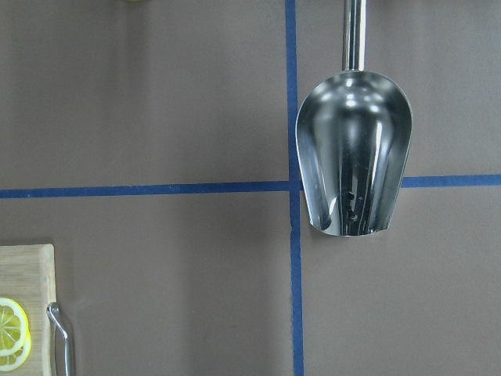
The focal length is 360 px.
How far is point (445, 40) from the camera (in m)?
0.338
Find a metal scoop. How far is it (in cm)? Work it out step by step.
Position in the image: (354, 153)
Edges: (297, 118), (411, 118)
Size in the image = 411 − 297 = 114 px
Real size ≈ 9.4 cm
Distance = focal length × real size / size in the image = 360 × 9.4 / 114 = 29.7 cm
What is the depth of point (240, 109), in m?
0.365
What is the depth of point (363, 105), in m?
0.305
